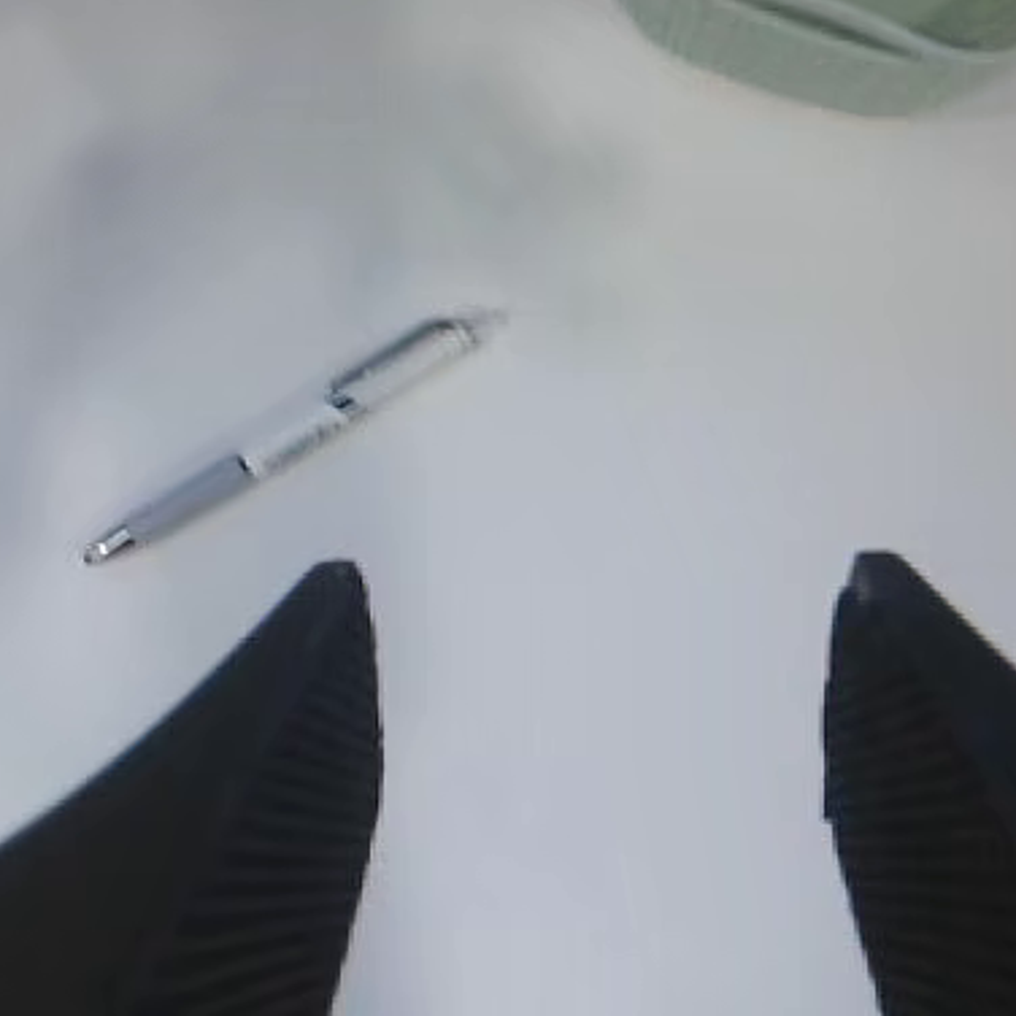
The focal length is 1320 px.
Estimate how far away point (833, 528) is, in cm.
44.5
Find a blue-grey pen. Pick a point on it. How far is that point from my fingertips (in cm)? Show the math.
Where the fingertips would meet: at (597, 594), depth ≈ 12.1 cm
Blue-grey pen: at (314, 420), depth ≈ 42.6 cm
Forward = object depth − fingertip depth = 42.6 − 12.1 = 30.5 cm
Right of the fingertips ≈ -9.4 cm
Down from the fingertips ≈ 0.8 cm
Total distance = √(forward² + right² + down²) = √(30.5² + (-9.4)² + 0.8²) = 31.9 cm
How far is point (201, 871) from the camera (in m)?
0.07
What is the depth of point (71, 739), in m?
0.41
